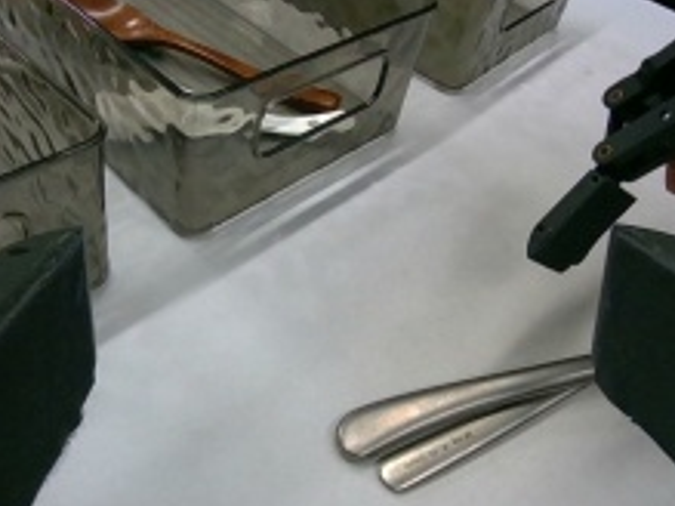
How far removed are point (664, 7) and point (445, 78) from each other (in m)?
0.27

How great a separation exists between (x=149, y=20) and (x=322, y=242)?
17.5 cm

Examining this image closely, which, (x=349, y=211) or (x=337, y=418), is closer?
(x=337, y=418)

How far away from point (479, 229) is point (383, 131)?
0.252ft

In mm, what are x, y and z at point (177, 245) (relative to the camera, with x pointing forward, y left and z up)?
(290, 71, 4)

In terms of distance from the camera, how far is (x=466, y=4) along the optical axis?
14.60 inches

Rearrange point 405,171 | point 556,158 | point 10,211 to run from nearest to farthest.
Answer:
point 10,211
point 405,171
point 556,158

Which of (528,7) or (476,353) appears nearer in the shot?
(476,353)

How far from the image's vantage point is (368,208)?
32.8 cm

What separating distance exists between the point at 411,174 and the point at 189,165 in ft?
0.44

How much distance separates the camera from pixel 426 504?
23.5cm

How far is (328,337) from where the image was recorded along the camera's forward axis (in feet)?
0.90

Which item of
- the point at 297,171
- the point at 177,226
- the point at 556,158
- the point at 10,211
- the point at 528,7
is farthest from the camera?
the point at 528,7

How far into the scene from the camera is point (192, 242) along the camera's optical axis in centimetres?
29.3

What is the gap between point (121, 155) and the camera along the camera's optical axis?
296 millimetres

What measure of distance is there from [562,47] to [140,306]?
360 millimetres

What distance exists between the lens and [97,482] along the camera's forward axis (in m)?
0.22

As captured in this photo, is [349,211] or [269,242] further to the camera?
[349,211]

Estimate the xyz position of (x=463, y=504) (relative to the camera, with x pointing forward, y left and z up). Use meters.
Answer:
(0.237, -0.043, -0.086)

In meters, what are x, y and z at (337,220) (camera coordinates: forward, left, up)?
(0.319, 0.001, 0.016)

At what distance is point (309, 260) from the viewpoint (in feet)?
0.98

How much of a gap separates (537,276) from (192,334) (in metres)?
0.16

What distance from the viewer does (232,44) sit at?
40.4 centimetres
